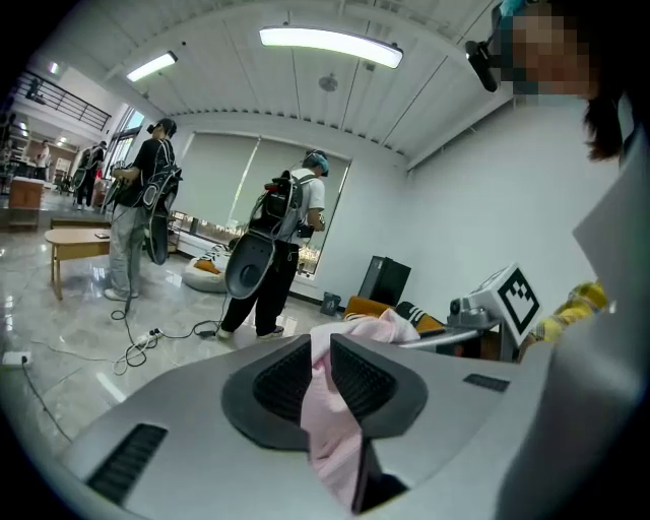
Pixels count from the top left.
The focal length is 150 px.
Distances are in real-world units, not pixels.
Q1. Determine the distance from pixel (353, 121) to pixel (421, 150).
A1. Roughly 1.16 meters.

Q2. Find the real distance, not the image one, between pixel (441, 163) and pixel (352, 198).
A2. Roughly 1.36 meters.

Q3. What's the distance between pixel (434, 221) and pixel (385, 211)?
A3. Roughly 0.88 meters.

